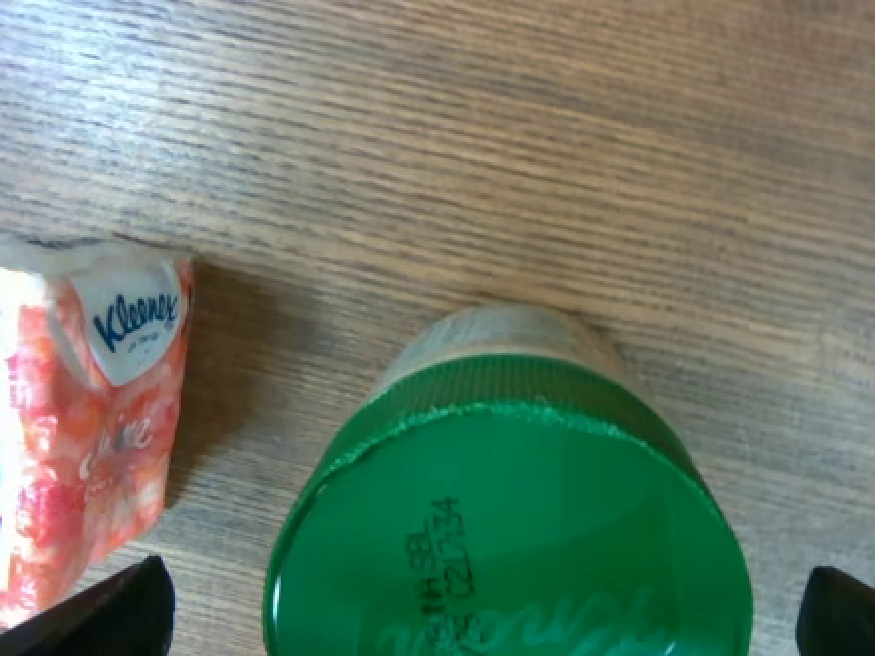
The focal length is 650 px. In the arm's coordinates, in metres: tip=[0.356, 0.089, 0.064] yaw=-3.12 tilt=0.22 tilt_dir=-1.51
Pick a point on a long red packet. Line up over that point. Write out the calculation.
Long red packet: at (53, 317)
Going straight down, the gripper lands at: (483, 598)
Error right in the picture: about -0.075 m
Error up in the picture: about 0.037 m
Picture right, in the arm's axes = (cos(yaw), sin(yaw)) = (cos(-3.12), sin(-3.12)) = (-1.000, -0.022)
Picture up, in the arm's axes = (-sin(yaw), cos(yaw)) = (0.022, -1.000)
Move = error right * picture right + error up * picture up = -0.075 * (-1.000, -0.022) + 0.037 * (0.022, -1.000) = (0.076, -0.035) m
Target = tip + move = (0.356, 0.089) + (0.076, -0.035) = (0.432, 0.054) m
Length of the move = sqrt(0.076^2 + (-0.035)^2) = 0.084 m
Lined up to begin with (within 0.02 m)? 0.084 >= 0.02, so no
